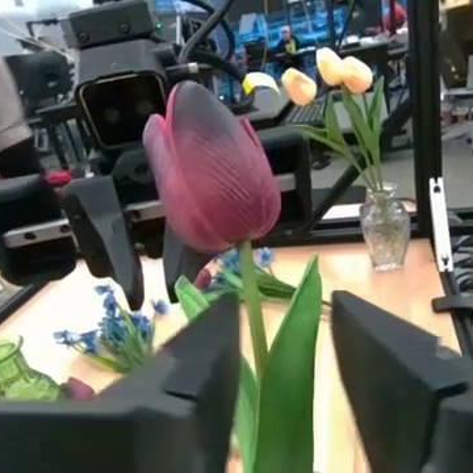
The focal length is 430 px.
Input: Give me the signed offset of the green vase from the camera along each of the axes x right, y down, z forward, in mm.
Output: [-230, 148, 439]
